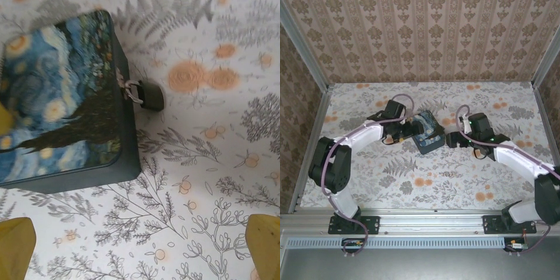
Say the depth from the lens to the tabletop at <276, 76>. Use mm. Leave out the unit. 244
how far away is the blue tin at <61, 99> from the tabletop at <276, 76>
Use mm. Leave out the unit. 224
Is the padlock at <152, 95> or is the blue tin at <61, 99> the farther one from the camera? padlock
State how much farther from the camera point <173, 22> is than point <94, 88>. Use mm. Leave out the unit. 101
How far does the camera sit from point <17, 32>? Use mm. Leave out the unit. 382
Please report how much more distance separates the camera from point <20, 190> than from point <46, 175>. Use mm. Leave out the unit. 88
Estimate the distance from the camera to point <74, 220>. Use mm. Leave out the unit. 245
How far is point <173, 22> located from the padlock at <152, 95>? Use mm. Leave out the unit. 127
